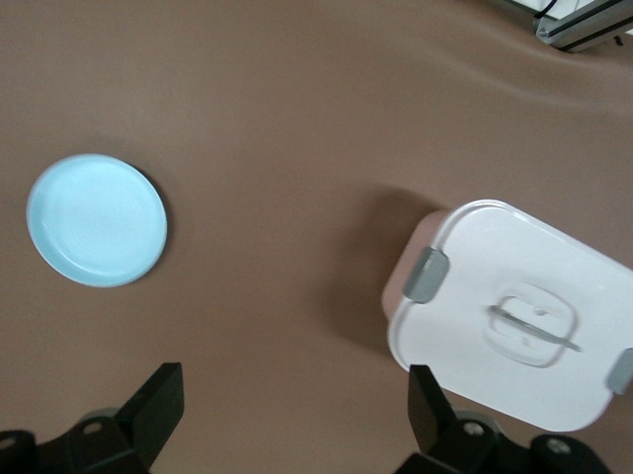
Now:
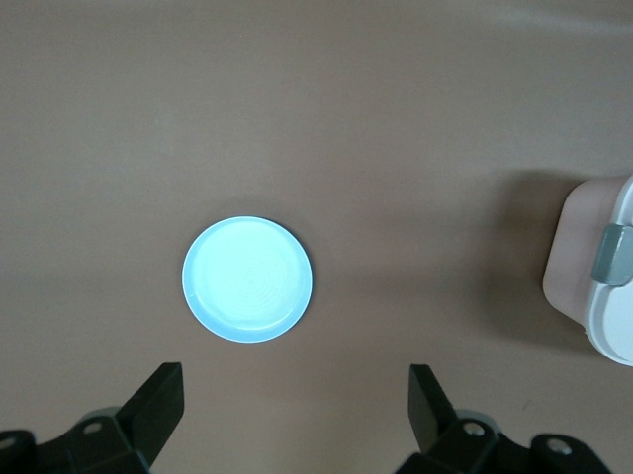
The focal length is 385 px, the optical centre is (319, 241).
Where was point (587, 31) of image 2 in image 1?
[471, 77]
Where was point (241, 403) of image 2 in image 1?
[68, 345]
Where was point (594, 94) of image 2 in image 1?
[465, 135]
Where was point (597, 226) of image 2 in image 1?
[423, 247]
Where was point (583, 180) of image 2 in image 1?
[439, 208]
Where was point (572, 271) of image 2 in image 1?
[399, 284]
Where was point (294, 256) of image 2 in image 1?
[153, 210]
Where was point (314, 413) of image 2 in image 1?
[141, 369]
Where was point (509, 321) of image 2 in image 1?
[348, 321]
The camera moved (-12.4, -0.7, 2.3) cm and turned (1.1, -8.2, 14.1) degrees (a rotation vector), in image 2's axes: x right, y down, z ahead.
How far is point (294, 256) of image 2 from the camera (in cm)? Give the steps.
Match in image 1: (153, 210)
Lens distortion: small
With the camera's turn undone = (153, 210) rotated by (-1.1, 8.2, -14.1) degrees = (213, 251)
Shift in x = 213 - 294 = -81 px
Pixels from centre = 213 - 319 = -106 px
Depth = (focal length * move right - pixels from centre * move ahead) / shift = (385 * (-12.4) - (-106) * 2.3) / (-81) = (-4774 - (-243.8)) / (-81) = -4530.2 / (-81) = 55.9 cm
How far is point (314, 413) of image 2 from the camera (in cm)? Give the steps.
Match in image 1: (141, 369)
Lens distortion: small
With the camera's turn undone = (141, 369) rotated by (-1.1, 8.2, -14.1) degrees = (238, 402)
Shift in x = 238 - 314 = -76 px
Pixels from centre = 238 - 319 = -81 px
Depth = (focal length * move right - pixels from centre * move ahead) / shift = (385 * (-12.4) - (-81) * 2.3) / (-76) = (-4774 - (-186.3)) / (-76) = -4587.7 / (-76) = 60.4 cm
